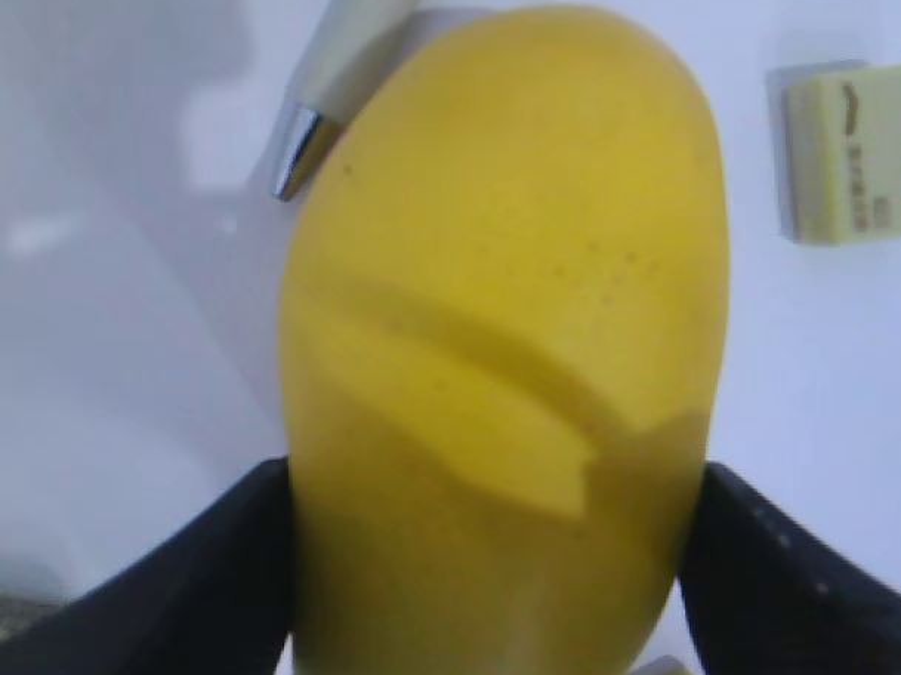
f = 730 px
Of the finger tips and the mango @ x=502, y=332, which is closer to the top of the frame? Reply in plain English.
The mango @ x=502, y=332 is closer to the top edge than the finger tips.
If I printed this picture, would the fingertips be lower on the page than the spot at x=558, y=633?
No.
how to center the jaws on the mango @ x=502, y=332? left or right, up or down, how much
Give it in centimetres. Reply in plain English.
You'd go 0.1 cm right and 4.2 cm up.
